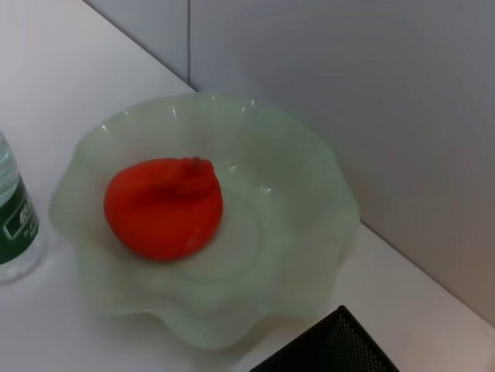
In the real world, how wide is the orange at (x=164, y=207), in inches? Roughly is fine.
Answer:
3 inches
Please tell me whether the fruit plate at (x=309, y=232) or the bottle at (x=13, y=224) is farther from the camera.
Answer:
the fruit plate
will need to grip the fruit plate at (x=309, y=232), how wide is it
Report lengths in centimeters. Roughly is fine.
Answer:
21 centimeters
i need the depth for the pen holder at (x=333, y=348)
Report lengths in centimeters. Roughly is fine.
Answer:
23 centimeters
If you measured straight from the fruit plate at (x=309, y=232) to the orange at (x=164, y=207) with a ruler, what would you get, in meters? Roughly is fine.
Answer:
0.12 meters
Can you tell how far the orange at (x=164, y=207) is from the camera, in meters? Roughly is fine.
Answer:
0.34 meters
